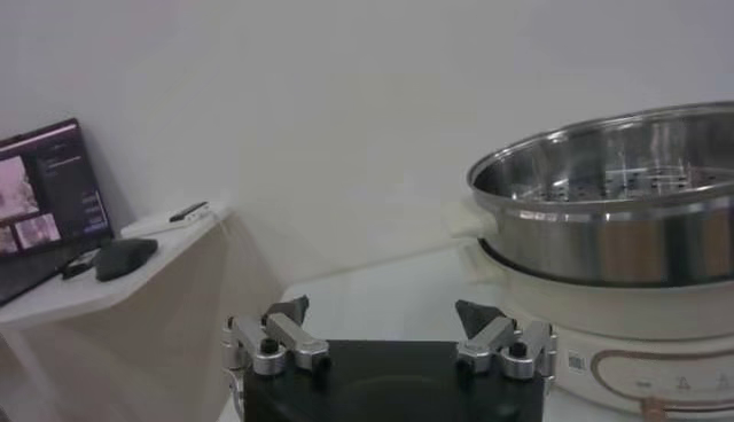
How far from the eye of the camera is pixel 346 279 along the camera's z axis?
761 mm

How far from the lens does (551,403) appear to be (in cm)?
38.8

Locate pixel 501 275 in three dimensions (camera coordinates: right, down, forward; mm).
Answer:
(138, 66, 392)

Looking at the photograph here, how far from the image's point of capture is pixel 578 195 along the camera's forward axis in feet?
1.546

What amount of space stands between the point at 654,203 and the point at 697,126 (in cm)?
24.8

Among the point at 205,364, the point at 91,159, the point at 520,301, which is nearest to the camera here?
the point at 520,301

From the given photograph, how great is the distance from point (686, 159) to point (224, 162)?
739mm

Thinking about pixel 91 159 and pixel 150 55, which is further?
pixel 91 159

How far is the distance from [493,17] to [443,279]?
1.485ft

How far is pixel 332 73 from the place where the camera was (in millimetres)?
689

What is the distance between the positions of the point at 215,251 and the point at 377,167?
0.401 metres

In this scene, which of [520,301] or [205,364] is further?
[205,364]

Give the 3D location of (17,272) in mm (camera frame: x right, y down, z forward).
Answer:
(-660, 112, 703)

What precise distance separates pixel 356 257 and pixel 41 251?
0.676m

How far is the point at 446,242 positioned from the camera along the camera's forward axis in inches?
30.05

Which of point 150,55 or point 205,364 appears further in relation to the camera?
point 205,364

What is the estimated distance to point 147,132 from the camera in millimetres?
758

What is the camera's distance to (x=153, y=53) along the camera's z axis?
710 millimetres

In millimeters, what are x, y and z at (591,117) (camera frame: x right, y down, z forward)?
(395, -169, 665)

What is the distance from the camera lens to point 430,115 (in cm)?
69.4

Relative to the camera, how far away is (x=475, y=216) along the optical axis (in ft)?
1.281

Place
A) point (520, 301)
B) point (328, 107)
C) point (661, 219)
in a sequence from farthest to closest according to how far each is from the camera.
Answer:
point (328, 107), point (520, 301), point (661, 219)

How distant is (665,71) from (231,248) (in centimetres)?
87.4
